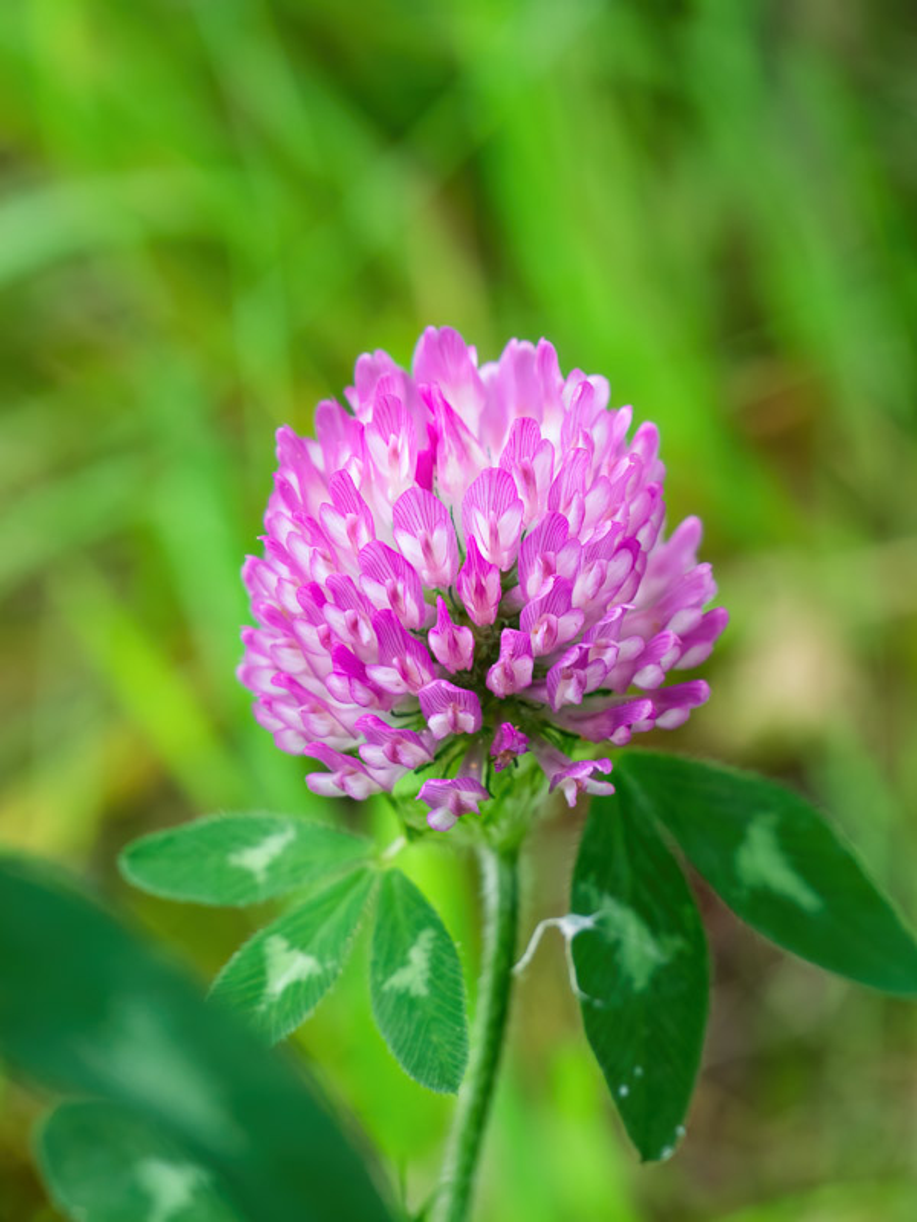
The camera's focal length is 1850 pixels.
How wide do my fingers need to spread to hold the green leaflet seen at (639, 970)?
Answer: Approximately 8 millimetres.
Next: overall length of the green leaflet seen at (639, 970).
Answer: 21 millimetres, roughly.
